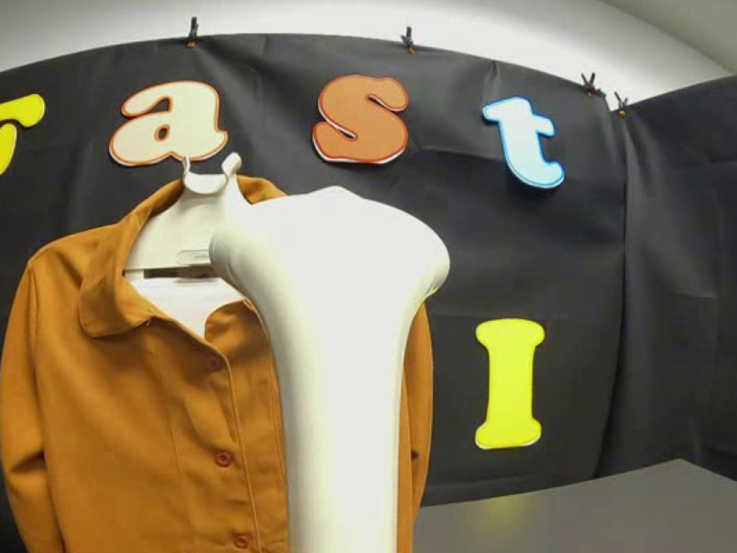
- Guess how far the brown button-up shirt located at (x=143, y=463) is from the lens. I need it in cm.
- It's about 33.3 centimeters away.
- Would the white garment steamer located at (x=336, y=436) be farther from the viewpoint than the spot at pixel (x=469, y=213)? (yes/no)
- No
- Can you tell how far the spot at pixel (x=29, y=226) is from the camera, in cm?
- Approximately 68.4 centimeters.
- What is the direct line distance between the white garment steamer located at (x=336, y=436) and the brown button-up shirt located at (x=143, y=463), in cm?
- approx 32.6 centimeters
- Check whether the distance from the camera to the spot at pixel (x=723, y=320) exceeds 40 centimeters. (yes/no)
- Yes
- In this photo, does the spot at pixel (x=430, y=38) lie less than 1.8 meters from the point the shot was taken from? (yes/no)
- Yes
